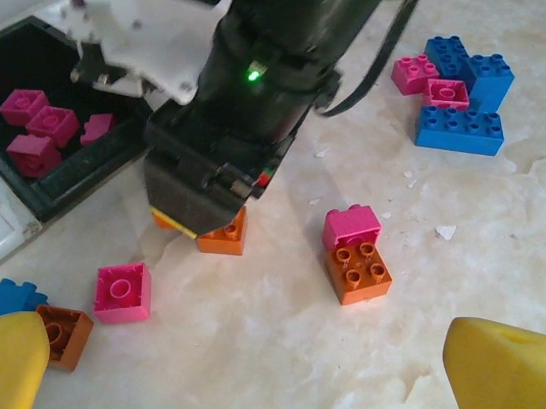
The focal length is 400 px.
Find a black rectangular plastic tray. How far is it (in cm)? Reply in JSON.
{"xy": [29, 54], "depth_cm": 38.4}
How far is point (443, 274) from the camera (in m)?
0.268
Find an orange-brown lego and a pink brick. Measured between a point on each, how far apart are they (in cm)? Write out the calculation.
Orange-brown lego: pixel (357, 272), depth ~ 25.0 cm
Pink brick: pixel (121, 298), depth ~ 25.2 cm
Difference across the image ~ 14.8 cm
Depth difference = 25.2 - 25.0 = 0.2 cm
Total distance = sqrt(difference across the image**2 + depth difference**2) = sqrt(14.8**2 + 0.2**2) = 14.8 cm
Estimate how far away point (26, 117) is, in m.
0.375
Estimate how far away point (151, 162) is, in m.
0.215
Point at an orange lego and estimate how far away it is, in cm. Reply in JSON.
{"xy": [226, 240], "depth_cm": 27.7}
